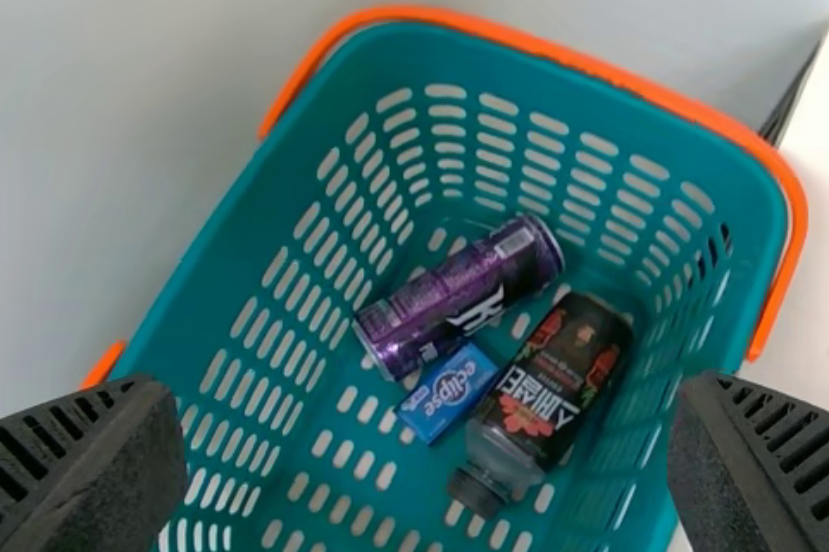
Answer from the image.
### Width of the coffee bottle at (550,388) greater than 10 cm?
No.

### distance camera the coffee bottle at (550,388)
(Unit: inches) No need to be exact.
17 in.

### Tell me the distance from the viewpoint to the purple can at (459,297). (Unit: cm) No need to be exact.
46 cm.

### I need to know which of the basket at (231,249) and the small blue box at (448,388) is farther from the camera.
The small blue box.

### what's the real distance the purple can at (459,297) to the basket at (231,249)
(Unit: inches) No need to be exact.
7 in.

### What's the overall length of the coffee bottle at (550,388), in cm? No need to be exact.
16 cm.

